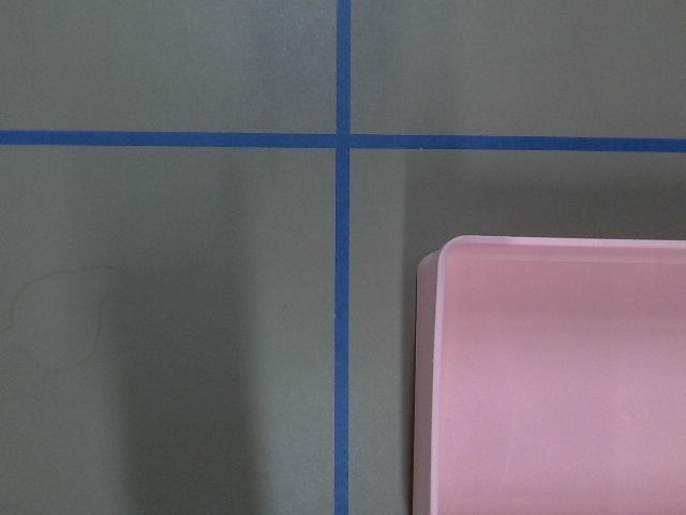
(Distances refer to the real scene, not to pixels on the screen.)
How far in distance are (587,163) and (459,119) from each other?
10.0 centimetres

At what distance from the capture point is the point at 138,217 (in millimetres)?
348

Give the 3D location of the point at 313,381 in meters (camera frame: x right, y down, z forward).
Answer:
(-0.022, 0.090, 0.354)

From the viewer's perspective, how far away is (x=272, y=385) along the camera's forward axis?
13.90 inches

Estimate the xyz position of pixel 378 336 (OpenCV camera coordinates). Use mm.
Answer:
(25, 58, 356)

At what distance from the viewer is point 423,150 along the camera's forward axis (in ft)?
1.172

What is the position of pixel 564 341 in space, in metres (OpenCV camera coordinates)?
(0.160, 0.062, 0.360)

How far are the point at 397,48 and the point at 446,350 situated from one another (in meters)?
0.219

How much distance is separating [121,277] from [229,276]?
7.5cm

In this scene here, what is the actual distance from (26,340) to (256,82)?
0.796ft

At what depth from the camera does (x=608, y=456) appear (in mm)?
362

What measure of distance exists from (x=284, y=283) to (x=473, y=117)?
0.181 metres

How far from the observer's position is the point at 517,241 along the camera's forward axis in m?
0.255

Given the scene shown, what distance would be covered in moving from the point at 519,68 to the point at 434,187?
107 millimetres

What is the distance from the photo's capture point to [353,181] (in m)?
0.355

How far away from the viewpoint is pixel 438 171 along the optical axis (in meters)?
0.358

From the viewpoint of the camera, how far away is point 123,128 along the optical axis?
0.347m

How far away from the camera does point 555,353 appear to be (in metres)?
0.360
